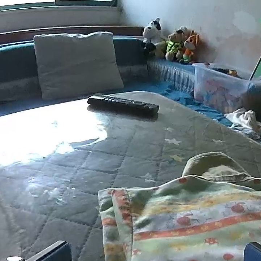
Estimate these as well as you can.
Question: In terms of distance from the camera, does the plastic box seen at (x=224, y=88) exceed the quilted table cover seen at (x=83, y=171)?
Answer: yep

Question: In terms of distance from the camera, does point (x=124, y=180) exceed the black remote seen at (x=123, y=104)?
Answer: nope

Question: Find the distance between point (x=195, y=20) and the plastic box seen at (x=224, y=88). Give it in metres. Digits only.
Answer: 0.782

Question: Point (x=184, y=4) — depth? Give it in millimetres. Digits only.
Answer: 2033

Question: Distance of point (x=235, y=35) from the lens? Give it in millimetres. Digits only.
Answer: 1699

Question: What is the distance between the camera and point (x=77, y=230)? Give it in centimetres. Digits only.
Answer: 27.0

